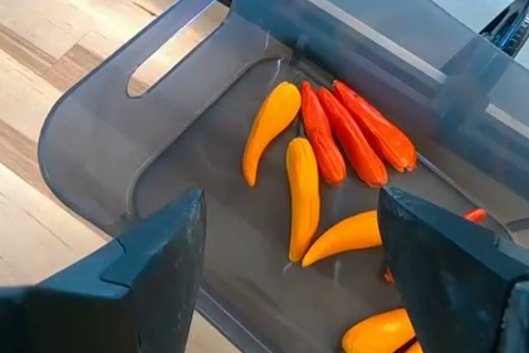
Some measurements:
Q: Is the smoky translucent bin located at <177, 96> on the gripper's right or left side?
A: left
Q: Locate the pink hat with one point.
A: Pink hat not visible
Q: In this image, is the orange-red peppers located at <336, 158> less than 20 centimetres from the tips of the fingers? (Y/N)
A: Y
